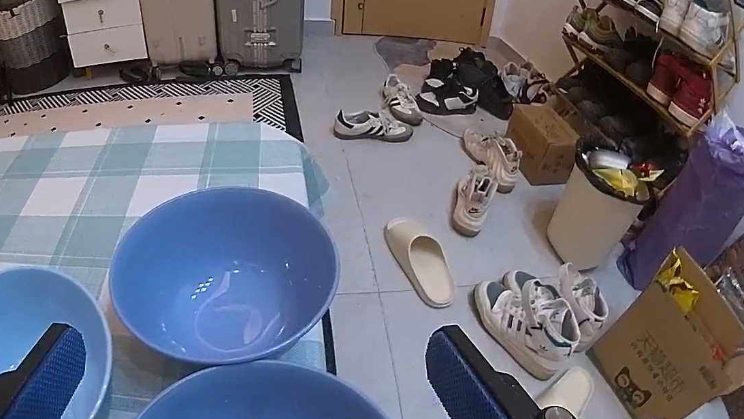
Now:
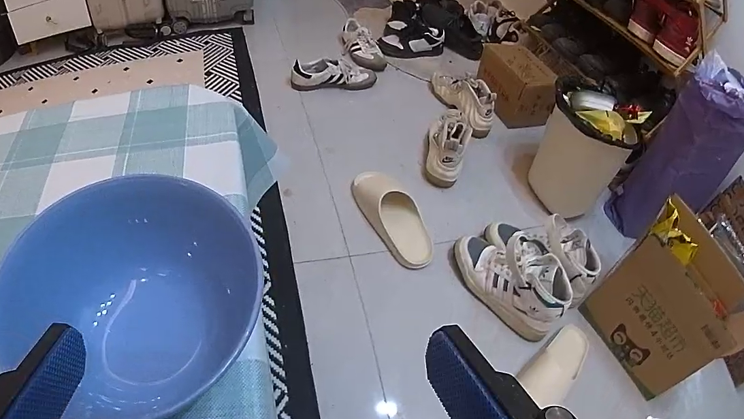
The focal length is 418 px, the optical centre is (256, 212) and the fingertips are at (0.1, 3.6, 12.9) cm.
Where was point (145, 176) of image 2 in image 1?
[239, 188]
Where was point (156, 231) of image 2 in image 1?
[248, 233]
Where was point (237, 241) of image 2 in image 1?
[320, 241]
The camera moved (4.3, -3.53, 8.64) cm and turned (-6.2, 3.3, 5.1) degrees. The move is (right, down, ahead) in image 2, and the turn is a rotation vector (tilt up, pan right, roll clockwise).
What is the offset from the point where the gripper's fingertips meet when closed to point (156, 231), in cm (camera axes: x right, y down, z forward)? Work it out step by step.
Match in image 1: (248, 233)
Lens distortion: small
Without the rotation = (248, 233) rotated by (6.2, -3.3, -5.1) degrees = (224, 189)
Shift in x = 224 - 156 = 68 px
Pixels from centre = 224 - 256 = -32 px
Depth = (focal length * move right - pixels from centre * move ahead) / shift = (418 * 4.3 - (-32) * 8.64) / 68 = (1797.4 - (-276.48)) / 68 = 2073.88 / 68 = 30.5 cm
Right of the camera: about -7.5 cm
Down from the camera: about 1.5 cm
From the fingertips = (right, down, depth) - fingertips = (-7.5, 1.5, 30.5) - (0.1, 3.6, 12.9) = (-7.6, -2.1, 17.6) cm
Is that point where the fingertips would close? no
